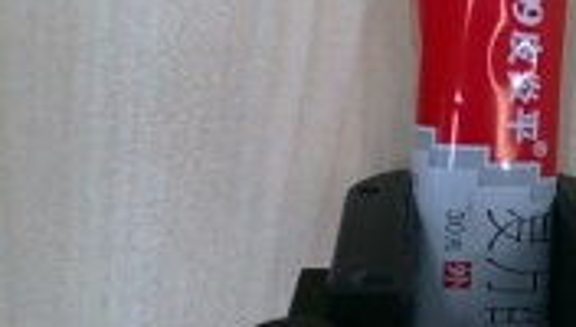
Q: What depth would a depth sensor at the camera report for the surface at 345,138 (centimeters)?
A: About 11.0 cm
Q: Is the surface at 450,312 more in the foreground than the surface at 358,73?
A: Yes
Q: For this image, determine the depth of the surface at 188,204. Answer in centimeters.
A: About 11.5 cm
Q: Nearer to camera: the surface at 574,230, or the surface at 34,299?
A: The surface at 574,230
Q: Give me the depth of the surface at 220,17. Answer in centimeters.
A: About 11.1 cm
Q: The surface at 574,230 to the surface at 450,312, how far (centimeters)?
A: About 1.6 cm
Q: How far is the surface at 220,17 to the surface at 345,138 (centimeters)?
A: About 2.6 cm
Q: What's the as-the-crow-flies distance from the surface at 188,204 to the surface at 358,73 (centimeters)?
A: About 3.3 cm
